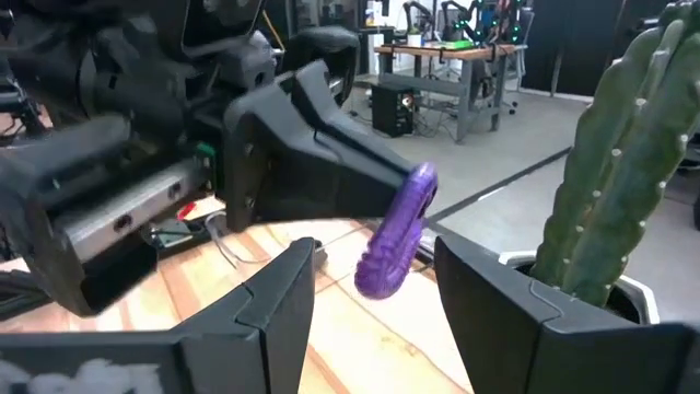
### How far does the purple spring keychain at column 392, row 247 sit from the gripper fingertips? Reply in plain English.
13 mm, roughly.

